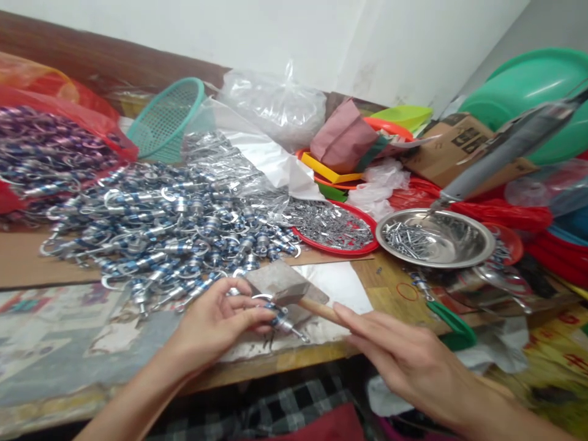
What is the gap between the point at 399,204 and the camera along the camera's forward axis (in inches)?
20.11

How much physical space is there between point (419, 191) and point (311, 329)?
1.685 ft

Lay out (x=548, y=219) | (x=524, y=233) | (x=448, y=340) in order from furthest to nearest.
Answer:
(x=524, y=233), (x=548, y=219), (x=448, y=340)

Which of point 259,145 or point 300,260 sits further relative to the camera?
point 259,145

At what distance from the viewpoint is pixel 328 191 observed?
22.64 inches

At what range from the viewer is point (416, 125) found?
0.573 metres

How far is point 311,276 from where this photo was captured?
34.5 cm

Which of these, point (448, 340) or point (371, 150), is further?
point (371, 150)

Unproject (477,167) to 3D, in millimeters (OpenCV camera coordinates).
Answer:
(247, -95, 245)

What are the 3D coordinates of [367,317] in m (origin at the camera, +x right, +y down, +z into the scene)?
(0.071, 0.126, 0.182)

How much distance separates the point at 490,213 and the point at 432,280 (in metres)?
0.287

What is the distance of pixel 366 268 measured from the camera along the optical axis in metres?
0.384

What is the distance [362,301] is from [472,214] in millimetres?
425

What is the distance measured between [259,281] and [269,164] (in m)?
0.329

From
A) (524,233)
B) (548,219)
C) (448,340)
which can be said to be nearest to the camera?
(448,340)

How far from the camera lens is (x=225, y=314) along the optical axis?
0.708 feet

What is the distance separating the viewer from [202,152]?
415mm

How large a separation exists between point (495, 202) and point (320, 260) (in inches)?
21.13

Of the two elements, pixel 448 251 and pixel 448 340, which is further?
pixel 448 251

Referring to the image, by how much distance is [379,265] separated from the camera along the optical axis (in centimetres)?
39.7

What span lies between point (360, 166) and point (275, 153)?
21.1cm

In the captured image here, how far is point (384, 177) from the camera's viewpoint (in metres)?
0.456

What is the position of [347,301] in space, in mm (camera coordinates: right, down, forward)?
(90, 179, 314)
